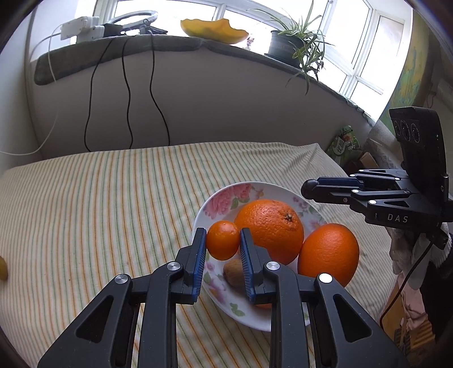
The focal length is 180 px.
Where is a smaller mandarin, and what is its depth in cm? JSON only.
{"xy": [222, 237], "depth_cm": 11.1}
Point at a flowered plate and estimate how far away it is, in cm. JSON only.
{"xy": [224, 205], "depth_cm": 19.8}
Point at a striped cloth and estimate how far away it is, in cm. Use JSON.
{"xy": [84, 219], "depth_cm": 15.6}
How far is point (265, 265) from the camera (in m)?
0.079
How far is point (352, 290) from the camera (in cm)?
16.7
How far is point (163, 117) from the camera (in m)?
0.404
